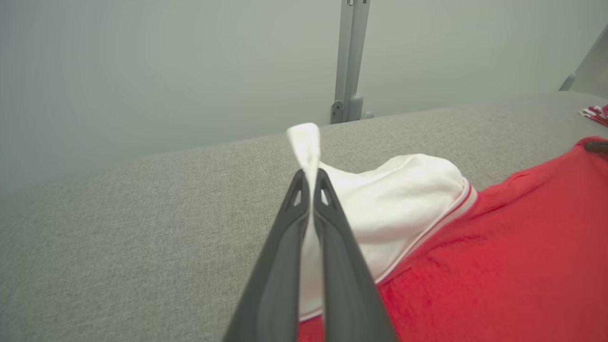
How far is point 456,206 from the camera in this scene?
0.135 meters

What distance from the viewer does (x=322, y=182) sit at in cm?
9.5

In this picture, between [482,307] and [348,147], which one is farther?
[348,147]

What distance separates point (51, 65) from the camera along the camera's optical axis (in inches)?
15.72

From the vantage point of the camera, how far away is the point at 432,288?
0.498ft

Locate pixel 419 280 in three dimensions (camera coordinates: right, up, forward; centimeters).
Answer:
(7.9, -8.0, 15.6)

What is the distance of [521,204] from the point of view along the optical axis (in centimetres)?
19.9

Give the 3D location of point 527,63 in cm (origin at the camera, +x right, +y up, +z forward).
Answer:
(77.4, 35.0, 76.5)

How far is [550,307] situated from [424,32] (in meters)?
0.647

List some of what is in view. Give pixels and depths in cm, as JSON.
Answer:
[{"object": "metal post", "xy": [349, 61], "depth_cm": 58.3}, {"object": "white sleeve", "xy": [403, 200], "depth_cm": 12.3}]

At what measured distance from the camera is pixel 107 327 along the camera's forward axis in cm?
13.9

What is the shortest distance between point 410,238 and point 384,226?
0.076 feet

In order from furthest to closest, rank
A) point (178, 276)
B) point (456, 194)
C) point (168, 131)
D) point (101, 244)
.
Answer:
point (168, 131) → point (101, 244) → point (178, 276) → point (456, 194)

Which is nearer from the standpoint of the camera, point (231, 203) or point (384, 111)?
point (231, 203)

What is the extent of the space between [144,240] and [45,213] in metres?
0.129

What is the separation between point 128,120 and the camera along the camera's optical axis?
1.659 feet

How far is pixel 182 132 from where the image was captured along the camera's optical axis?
563mm

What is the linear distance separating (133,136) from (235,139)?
0.765 feet
